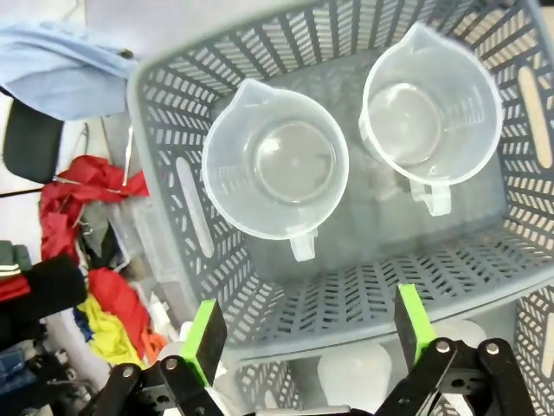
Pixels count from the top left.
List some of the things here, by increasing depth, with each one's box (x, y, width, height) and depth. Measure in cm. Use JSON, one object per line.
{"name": "gray plastic basket", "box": [128, 0, 426, 361], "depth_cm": 23.6}
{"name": "white plastic container", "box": [358, 22, 144, 194], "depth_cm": 26.9}
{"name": "white plastic container", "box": [318, 341, 74, 72], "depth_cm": 27.4}
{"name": "white plastic container", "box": [202, 79, 147, 182], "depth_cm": 30.6}
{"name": "light blue cloth", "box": [0, 22, 137, 98], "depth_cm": 80.5}
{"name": "black cloth", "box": [0, 255, 87, 72], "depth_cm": 97.7}
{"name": "red cloth", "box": [40, 155, 108, 108], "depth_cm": 114.9}
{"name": "yellow cloth", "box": [78, 293, 67, 75], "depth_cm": 117.0}
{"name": "red cloth", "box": [88, 268, 61, 90], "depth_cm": 121.2}
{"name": "orange cloth", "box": [141, 328, 26, 37], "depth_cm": 121.3}
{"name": "black cloth", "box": [79, 225, 40, 45], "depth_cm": 124.5}

